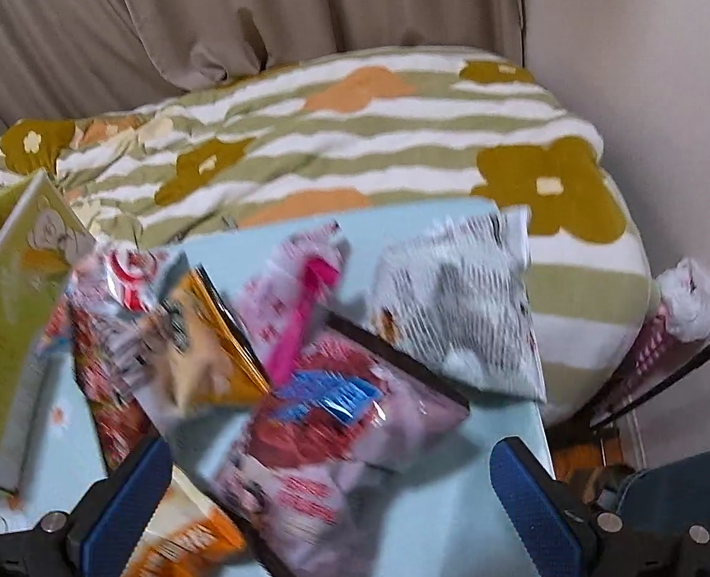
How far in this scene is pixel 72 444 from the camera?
0.23 metres

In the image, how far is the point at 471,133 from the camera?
2.266 ft

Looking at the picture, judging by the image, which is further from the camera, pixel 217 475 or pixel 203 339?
pixel 203 339

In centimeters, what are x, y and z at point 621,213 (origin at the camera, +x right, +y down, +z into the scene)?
(43.3, -13.4, 49.8)

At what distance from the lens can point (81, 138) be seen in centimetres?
95.6

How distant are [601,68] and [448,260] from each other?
37.46 inches

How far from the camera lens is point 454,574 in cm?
14.8

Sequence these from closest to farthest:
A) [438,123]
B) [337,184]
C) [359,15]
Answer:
[337,184], [438,123], [359,15]

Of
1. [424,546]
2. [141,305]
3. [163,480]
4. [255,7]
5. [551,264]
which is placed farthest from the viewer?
[255,7]

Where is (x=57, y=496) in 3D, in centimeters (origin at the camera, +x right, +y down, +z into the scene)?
(-23.9, 16.1, 19.9)

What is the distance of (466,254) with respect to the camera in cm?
17.6

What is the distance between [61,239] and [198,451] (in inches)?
11.15

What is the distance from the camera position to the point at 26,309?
0.25m

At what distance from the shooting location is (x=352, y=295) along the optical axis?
0.27 meters

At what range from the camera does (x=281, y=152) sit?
0.72 metres

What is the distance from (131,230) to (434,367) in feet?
2.37

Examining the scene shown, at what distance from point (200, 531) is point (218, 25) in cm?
138.3

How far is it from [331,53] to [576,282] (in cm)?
116.3

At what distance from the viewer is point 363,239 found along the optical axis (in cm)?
30.4

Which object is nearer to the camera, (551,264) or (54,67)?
(551,264)

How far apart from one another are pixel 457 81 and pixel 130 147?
0.92 metres

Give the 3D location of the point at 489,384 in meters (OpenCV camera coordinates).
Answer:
(0.066, 0.046, 0.173)
